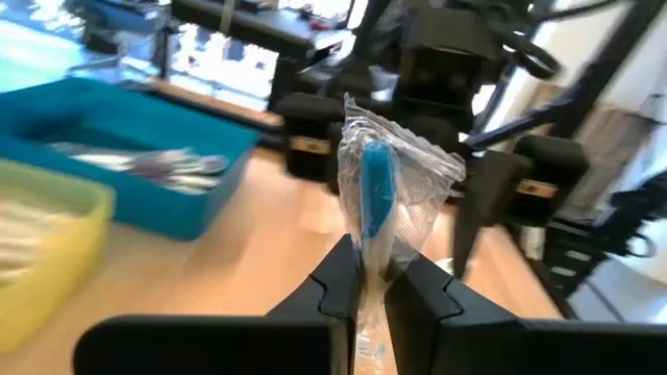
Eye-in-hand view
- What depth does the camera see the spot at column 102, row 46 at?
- Approx. 103.0 inches
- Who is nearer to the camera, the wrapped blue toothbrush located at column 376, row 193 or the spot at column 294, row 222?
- The wrapped blue toothbrush located at column 376, row 193
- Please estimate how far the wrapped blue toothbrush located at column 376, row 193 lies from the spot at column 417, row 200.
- Approx. 0.7 inches
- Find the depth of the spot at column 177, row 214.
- Approx. 13.0 inches
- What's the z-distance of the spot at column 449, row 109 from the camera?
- Approx. 8.5 inches
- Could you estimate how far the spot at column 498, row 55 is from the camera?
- Approx. 7.2 inches
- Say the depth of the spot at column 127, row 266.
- Approx. 12.0 inches
